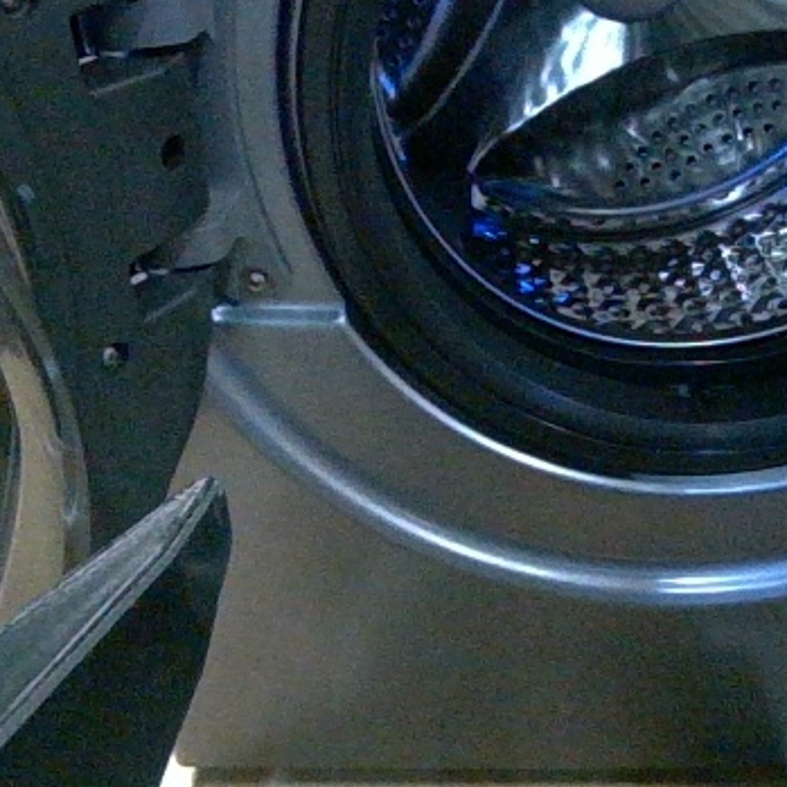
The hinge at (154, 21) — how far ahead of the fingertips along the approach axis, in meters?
approx. 0.243 meters
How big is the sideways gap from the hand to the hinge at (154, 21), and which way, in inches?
5.1 inches left
